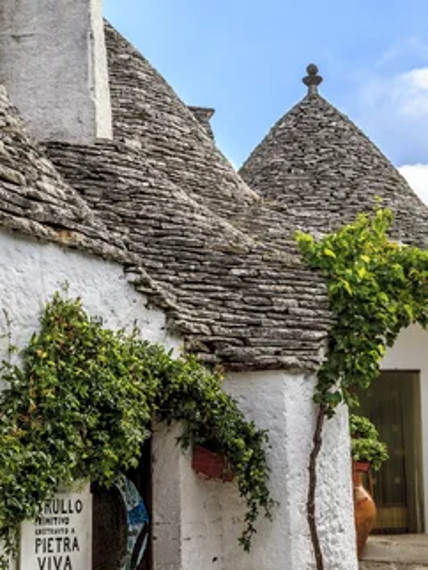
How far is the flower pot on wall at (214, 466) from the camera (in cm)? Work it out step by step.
Edges: (191, 458), (232, 473)
True size ≈ 27.9 cm
Apparent size = √((232 - 191)² + (473 - 458)²) = 44 px
Focal length ≈ 960 px
Distance = focal length × true size / apparent size = 960 × 27.9 / 44 = 608.7 cm
